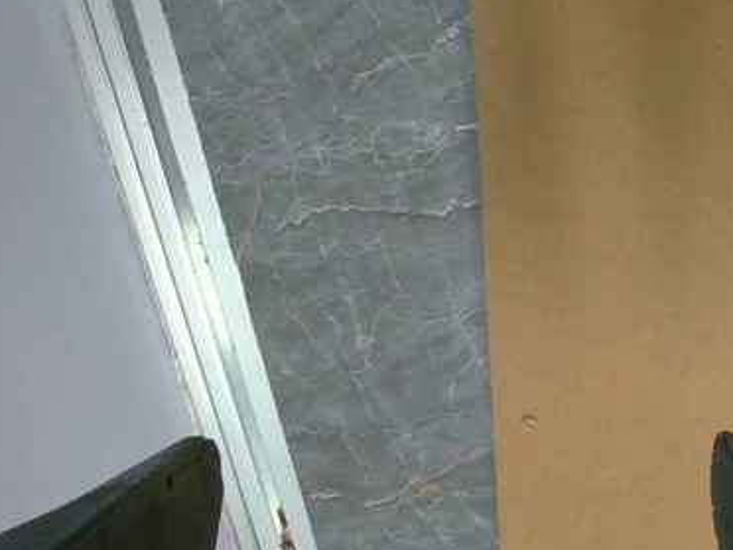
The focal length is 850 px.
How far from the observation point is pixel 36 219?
33.1 cm

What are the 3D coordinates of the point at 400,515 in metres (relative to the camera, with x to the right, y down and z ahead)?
(0.013, 0.086, 0.299)

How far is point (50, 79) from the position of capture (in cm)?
33.8

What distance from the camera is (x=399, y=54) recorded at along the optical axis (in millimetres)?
237

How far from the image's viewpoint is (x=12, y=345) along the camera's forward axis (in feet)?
1.051

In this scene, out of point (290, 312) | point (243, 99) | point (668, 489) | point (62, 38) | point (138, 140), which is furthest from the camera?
point (62, 38)

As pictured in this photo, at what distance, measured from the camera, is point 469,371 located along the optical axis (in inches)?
10.36

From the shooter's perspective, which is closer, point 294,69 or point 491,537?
point 294,69

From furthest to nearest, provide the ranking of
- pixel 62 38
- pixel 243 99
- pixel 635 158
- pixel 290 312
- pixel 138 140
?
pixel 62 38 > pixel 138 140 > pixel 290 312 > pixel 243 99 > pixel 635 158

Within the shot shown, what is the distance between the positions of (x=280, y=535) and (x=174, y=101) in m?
0.187

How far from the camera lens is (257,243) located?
0.282 m

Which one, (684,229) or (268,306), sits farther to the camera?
(268,306)

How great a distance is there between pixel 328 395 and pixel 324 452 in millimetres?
25

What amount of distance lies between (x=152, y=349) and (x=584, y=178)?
0.732 feet

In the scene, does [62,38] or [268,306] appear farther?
[62,38]

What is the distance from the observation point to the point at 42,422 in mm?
330

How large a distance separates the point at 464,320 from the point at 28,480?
0.582 feet

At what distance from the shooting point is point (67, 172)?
1.126 feet

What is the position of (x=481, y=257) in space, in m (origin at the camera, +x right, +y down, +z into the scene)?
(0.034, -0.005, 0.247)

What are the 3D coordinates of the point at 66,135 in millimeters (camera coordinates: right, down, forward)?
(-112, -52, 344)

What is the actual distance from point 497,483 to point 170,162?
157 millimetres

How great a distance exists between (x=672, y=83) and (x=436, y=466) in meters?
0.146

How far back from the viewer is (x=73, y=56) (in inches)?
13.65
